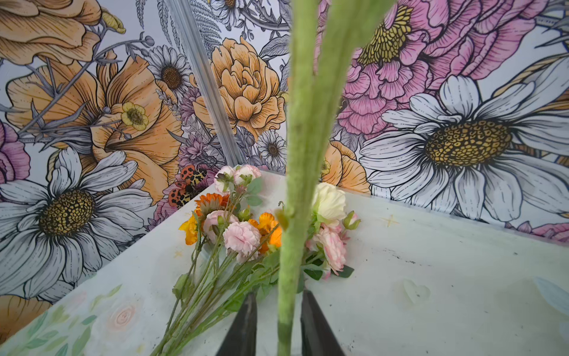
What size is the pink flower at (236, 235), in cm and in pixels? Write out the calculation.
Physical size ~ 6.4 cm
Edges: (227, 228), (253, 250)
Size in the image = sqrt((253 - 227)**2 + (250 - 228)**2) = 34 px
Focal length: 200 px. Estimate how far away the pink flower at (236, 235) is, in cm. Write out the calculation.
Depth = focal length * physical size / size in the image = 200 * 6.4 / 34 = 37.6 cm
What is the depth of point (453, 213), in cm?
40.2
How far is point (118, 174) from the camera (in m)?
0.51
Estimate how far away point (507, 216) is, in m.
0.35
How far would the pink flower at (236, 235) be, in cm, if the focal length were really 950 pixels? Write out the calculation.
Depth = focal length * physical size / size in the image = 950 * 6.4 / 34 = 178.8 cm
